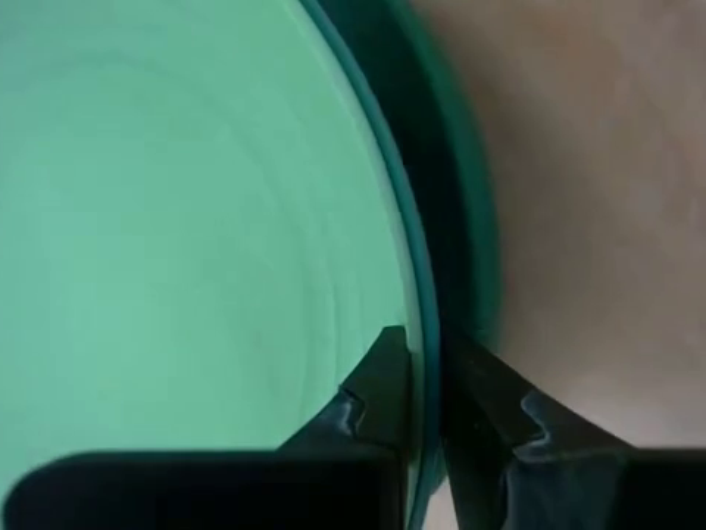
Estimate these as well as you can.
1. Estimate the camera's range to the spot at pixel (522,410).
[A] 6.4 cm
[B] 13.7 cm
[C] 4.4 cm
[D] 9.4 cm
[A] 6.4 cm
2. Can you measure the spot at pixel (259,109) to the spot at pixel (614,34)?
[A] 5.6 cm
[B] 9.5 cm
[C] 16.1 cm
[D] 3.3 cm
[B] 9.5 cm
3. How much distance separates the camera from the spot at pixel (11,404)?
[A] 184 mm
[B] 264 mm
[A] 184 mm
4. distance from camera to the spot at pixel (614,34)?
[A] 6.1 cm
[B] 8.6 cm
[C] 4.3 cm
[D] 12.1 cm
[D] 12.1 cm
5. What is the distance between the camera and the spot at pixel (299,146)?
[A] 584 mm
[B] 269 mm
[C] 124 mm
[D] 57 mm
[C] 124 mm
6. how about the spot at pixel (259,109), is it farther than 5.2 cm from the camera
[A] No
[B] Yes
[B] Yes
